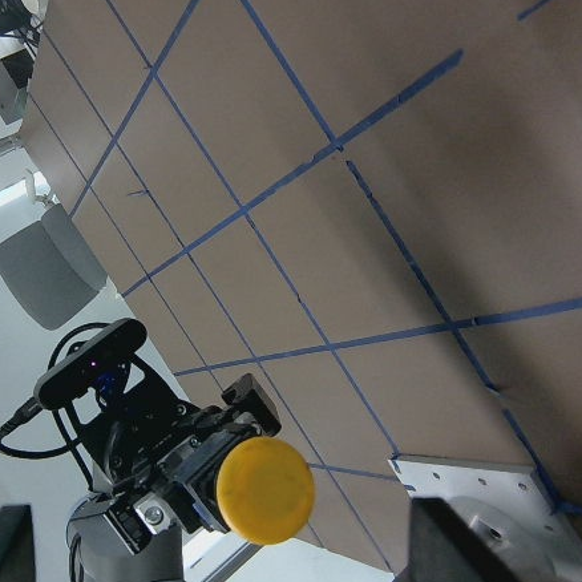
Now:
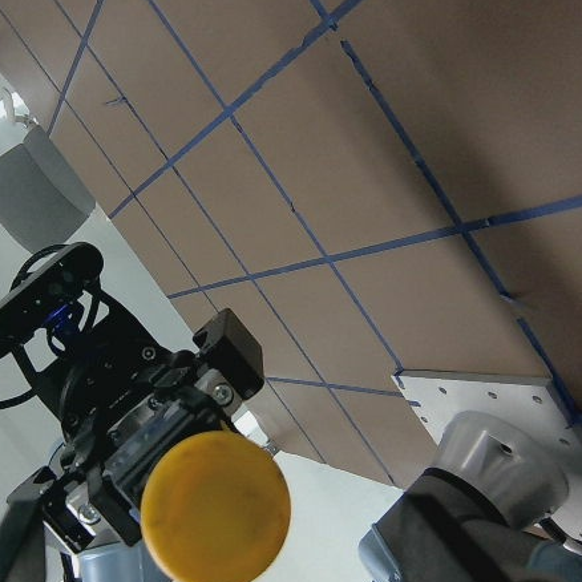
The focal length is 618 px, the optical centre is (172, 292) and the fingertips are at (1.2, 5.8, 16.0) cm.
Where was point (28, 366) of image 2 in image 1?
[75, 419]
